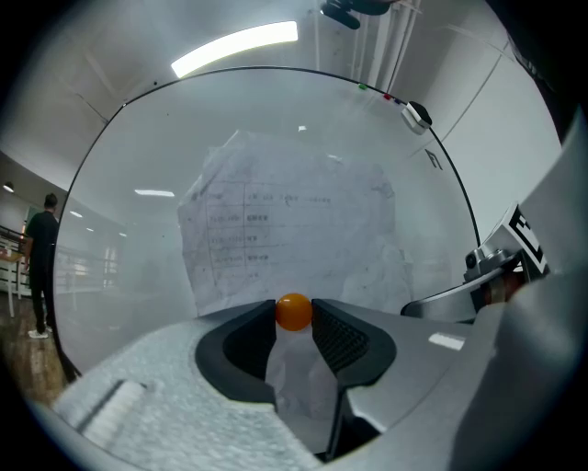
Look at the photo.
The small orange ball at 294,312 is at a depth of 0.10 m.
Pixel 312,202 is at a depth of 0.15 m.
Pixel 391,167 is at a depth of 0.20 m.
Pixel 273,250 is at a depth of 0.13 m.
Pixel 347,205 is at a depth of 0.16 m.
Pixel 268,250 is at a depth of 0.13 m.
